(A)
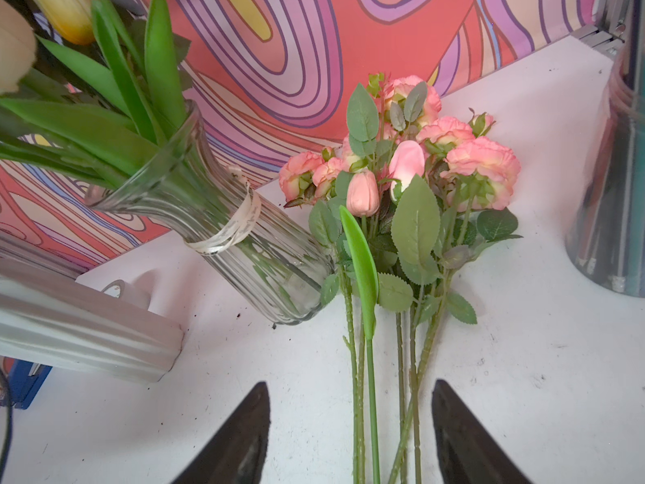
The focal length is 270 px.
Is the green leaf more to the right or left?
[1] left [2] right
2

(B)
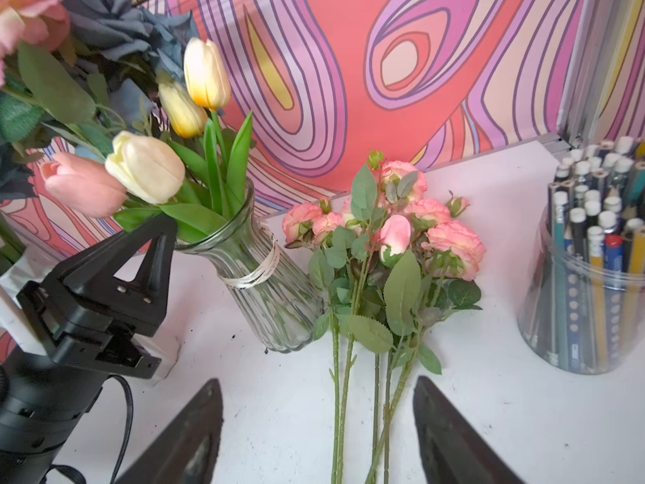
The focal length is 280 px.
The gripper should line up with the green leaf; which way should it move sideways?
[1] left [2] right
1

